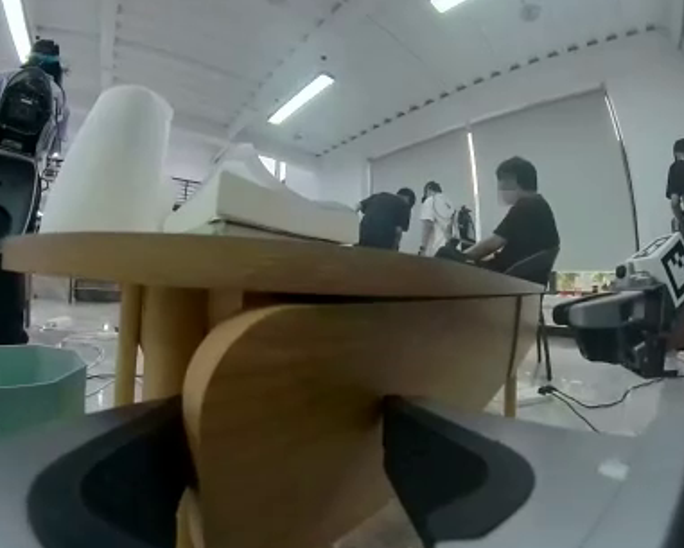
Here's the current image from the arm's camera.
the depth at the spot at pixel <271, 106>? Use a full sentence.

The range from the camera to the spot at pixel <271, 106> is 342 cm.

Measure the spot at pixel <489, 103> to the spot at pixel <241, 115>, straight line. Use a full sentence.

In the real scene, the spot at pixel <489, 103> and the spot at pixel <241, 115> are separated by 340 cm, point to point.

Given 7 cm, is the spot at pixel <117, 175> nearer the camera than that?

no

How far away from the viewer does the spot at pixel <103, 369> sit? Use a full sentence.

The spot at pixel <103, 369> has a depth from the camera of 85 cm.

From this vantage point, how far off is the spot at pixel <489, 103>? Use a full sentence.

Along the camera's viewing axis, the spot at pixel <489, 103> is 301 cm out.

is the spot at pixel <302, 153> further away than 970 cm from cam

no

